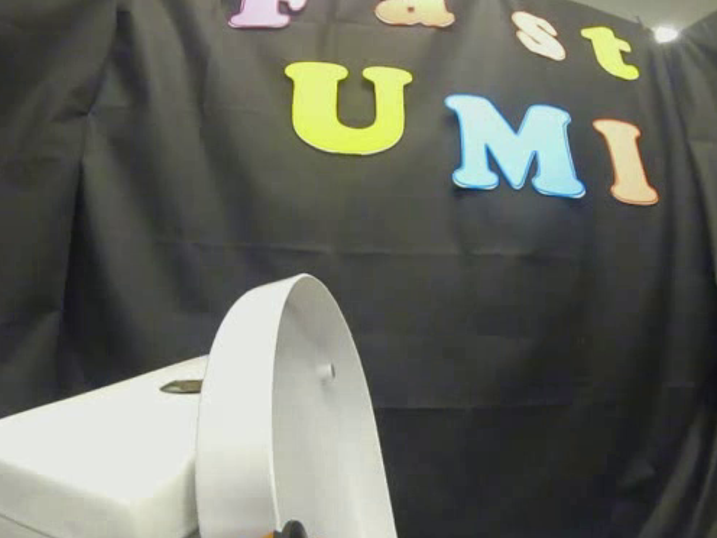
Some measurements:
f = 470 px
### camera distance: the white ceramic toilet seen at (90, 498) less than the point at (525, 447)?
Yes

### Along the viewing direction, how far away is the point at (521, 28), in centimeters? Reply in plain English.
From the viewpoint of this photo, the point at (521, 28) is 134.7 centimeters away.

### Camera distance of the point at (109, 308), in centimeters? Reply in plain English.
Along the camera's viewing axis, the point at (109, 308) is 92.0 centimeters out.

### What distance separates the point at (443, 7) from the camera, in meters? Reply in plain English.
The point at (443, 7) sits 1.341 meters from the camera.

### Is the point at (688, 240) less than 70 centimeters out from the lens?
No

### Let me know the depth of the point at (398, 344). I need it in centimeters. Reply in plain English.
From where the picture was taken, the point at (398, 344) is about 107.1 centimeters away.

